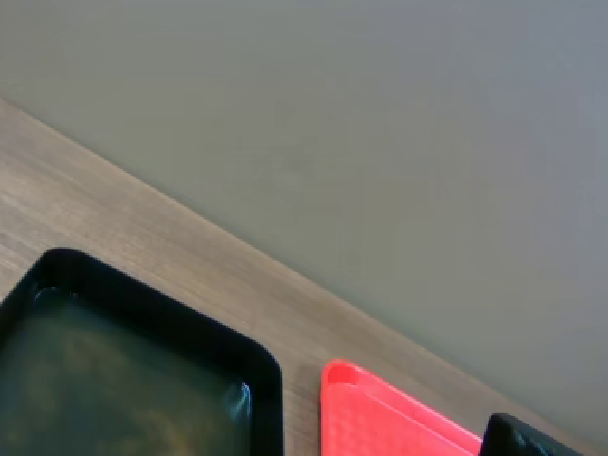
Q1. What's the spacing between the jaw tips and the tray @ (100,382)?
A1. 242 millimetres

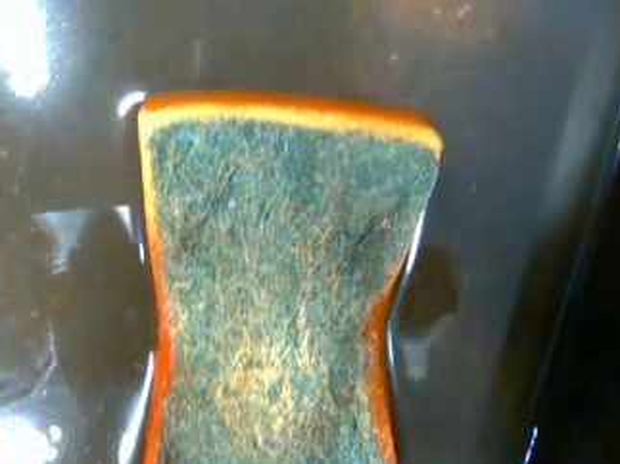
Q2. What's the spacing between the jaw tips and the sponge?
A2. 38 millimetres

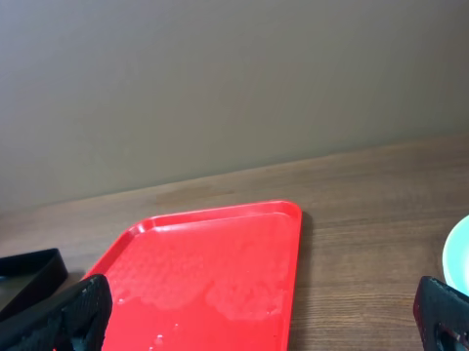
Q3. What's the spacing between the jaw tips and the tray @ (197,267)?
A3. 338 millimetres

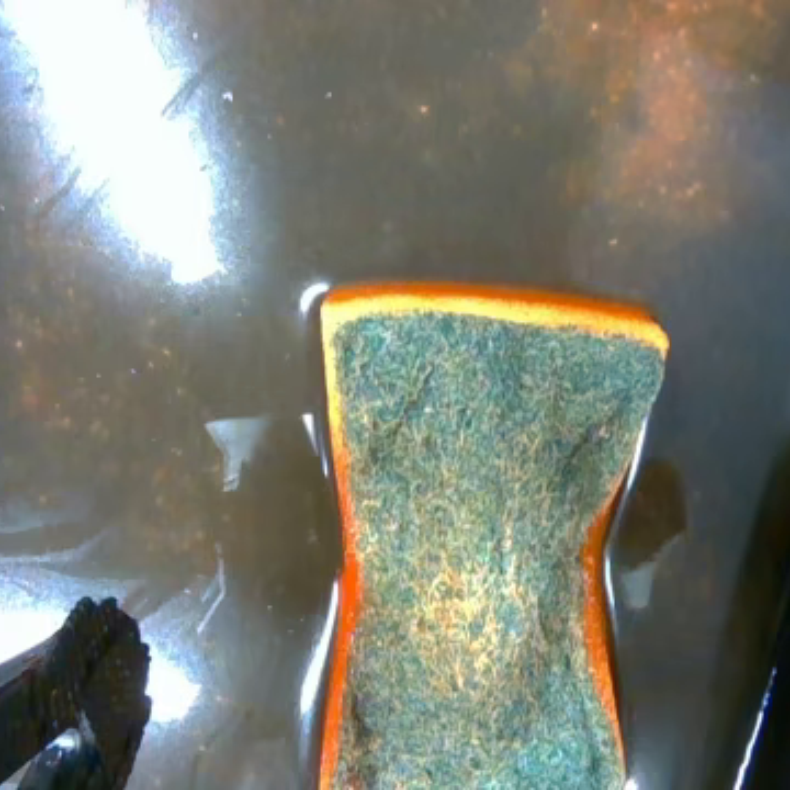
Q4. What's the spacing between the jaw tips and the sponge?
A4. 17 millimetres

